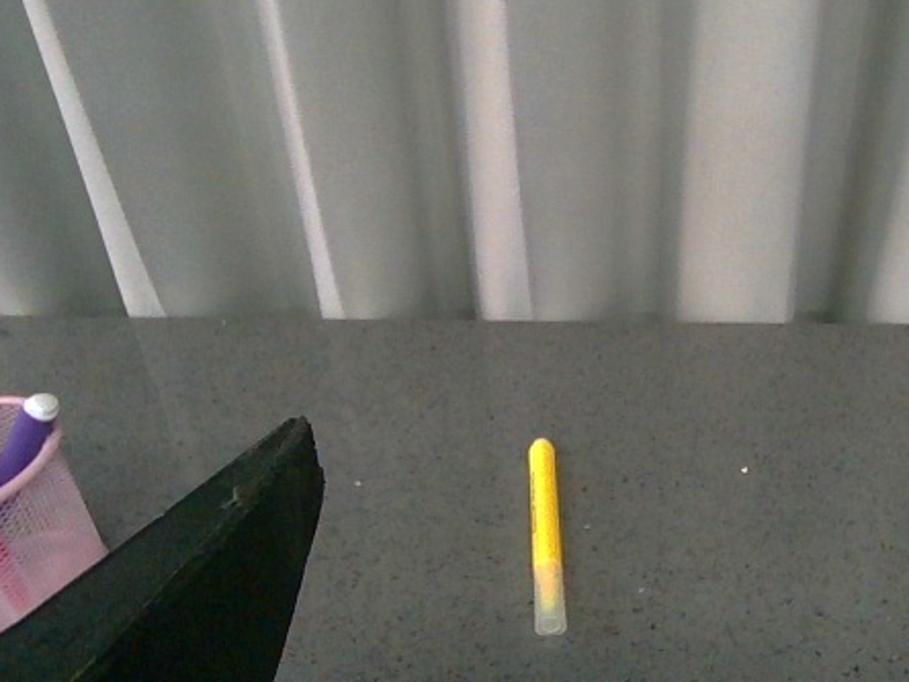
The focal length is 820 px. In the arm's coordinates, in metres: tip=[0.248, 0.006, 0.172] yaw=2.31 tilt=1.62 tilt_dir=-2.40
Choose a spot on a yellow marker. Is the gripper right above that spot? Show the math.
Yellow marker: pixel (543, 560)
Spot straight below the gripper: below the image
Gap right in the image ≈ -0.032 m
Gap up in the image ≈ 0.235 m
Image right, in the arm's axes = (cos(yaw), sin(yaw)) = (cos(2.31), sin(2.31)) = (-0.674, 0.739)
Image up, in the arm's axes = (-sin(yaw), cos(yaw)) = (-0.739, -0.674)
Move = gap right * image right + gap up * image up = -0.032 * (-0.674, 0.739) + 0.235 * (-0.739, -0.674) = (-0.152, -0.182) m
New position = tip + move = (0.248, 0.006) + (-0.152, -0.182) = (0.096, -0.176) m
Length of the move = sqrt((-0.152)^2 + (-0.182)^2) = 0.237 m
Lined up (within 0.02 m)? 0.237 >= 0.02, so no
